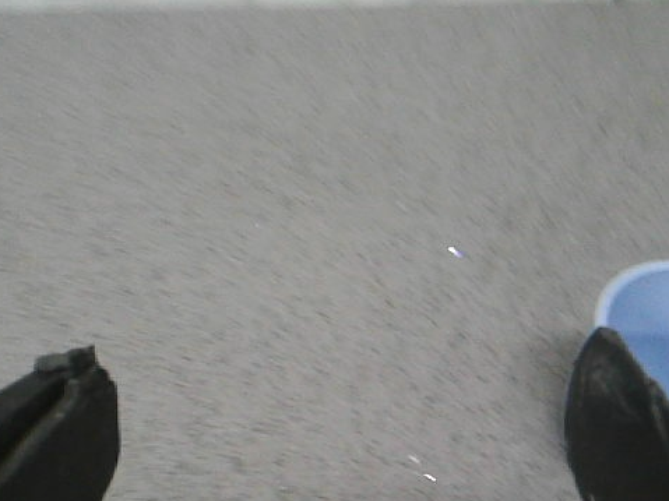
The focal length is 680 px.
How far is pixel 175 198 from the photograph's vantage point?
1.547ft

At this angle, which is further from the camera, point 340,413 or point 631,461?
point 340,413

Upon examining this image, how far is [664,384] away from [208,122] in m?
0.356

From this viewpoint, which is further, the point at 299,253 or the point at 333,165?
the point at 333,165

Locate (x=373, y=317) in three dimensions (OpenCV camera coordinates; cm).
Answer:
(2.3, 4.0, 40.8)

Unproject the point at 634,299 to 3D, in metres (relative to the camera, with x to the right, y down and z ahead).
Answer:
(0.135, 0.022, 0.304)

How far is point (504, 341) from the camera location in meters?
0.396

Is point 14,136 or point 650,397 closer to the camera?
point 650,397

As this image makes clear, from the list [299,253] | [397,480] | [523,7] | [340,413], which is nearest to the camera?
[397,480]

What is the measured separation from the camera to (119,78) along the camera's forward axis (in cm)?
55.4

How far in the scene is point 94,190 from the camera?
47.8cm

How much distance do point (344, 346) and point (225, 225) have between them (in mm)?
121

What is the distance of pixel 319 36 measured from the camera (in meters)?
0.589

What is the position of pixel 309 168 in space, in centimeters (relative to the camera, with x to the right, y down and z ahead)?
(-1.8, -5.9, 48.8)

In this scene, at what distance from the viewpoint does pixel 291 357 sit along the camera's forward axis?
0.393 meters

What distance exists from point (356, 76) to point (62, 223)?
0.823 ft

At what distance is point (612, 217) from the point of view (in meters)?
0.454

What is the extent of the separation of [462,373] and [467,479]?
6.0 centimetres

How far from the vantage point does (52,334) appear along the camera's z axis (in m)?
0.406

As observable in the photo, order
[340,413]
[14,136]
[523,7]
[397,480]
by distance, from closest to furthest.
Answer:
[397,480] < [340,413] < [14,136] < [523,7]

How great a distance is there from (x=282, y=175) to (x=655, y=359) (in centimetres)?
26.9

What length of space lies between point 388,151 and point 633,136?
0.182 meters

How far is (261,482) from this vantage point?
349 mm
